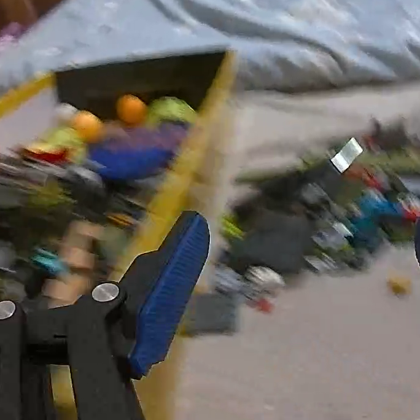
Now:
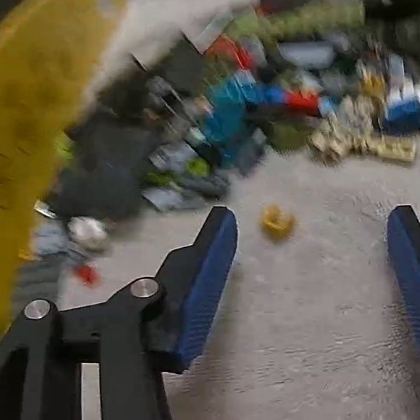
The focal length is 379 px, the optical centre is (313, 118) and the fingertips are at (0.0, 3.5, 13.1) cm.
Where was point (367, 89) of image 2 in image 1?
out of view
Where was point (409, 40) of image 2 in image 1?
out of view
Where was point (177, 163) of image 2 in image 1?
[332, 244]
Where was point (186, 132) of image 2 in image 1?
[332, 224]
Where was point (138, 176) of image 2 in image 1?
[304, 248]
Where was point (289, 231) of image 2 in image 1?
[405, 291]
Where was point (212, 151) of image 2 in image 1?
[354, 239]
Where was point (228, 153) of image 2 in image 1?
[364, 241]
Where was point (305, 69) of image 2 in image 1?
[415, 195]
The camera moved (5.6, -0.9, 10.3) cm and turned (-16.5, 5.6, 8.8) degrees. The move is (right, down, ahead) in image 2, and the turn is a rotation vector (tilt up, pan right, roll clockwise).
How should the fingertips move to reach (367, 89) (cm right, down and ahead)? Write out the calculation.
Match in image 1: out of view, so can't triangulate
Depth by eye ≈ 18.0 cm
Right of the camera = (x − centre x) × depth / focal length = (367 − 313) × 18.0 / 379 = 2.6 cm
Down from the camera = (y − centre y) × depth / focal length = (89 − 118) × 18.0 / 379 = -1.4 cm
Offset = (right, down, depth) − fingertips = (2.6, -1.4, 18.0) − (0.0, 3.5, 13.1) = (2.6, -4.9, 4.9) cm
Would the fingertips close on that exact spot? no
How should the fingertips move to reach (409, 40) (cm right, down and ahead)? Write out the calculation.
Match in image 1: out of view, so can't triangulate
Depth by eye ≈ 20.8 cm
Right of the camera ≈ 5.5 cm
Down from the camera ≈ -4.4 cm
Offset = (right, down, depth) − fingertips = (5.5, -4.4, 20.8) − (0.0, 3.5, 13.1) = (5.5, -7.9, 7.7) cm
Would the fingertips close on that exact spot? no
